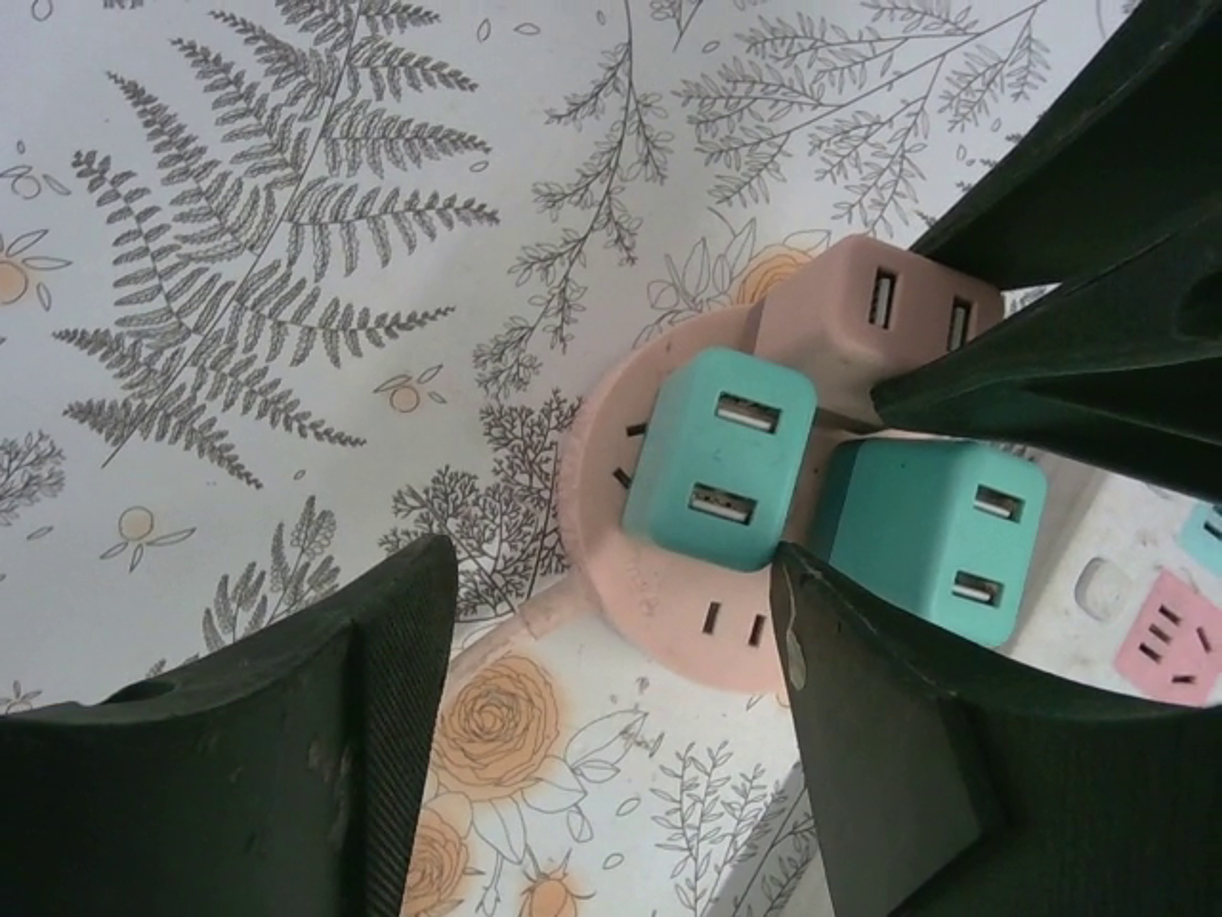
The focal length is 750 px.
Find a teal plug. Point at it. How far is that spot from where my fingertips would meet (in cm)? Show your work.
Where the fingertips would meet: pixel (610, 554), depth ≈ 14.9 cm
Teal plug: pixel (715, 478), depth ≈ 13.9 cm
Ahead = object depth - fingertip depth = 13.9 - 14.9 = -1.0 cm
Right of the fingertips ≈ 1.9 cm
Down from the fingertips ≈ -1.5 cm
Total distance = sqrt(ahead^2 + right^2 + down^2) = sqrt((-1.0)^2 + 1.9^2 + (-1.5)^2) = 2.6 cm
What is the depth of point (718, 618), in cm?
18.2
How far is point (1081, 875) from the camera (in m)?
0.054
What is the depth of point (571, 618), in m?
0.210
